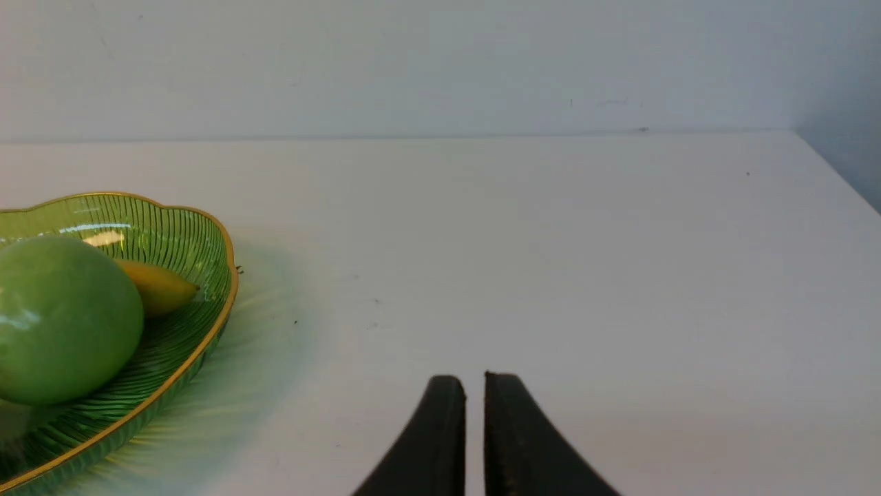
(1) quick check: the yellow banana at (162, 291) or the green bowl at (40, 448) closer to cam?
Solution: the green bowl
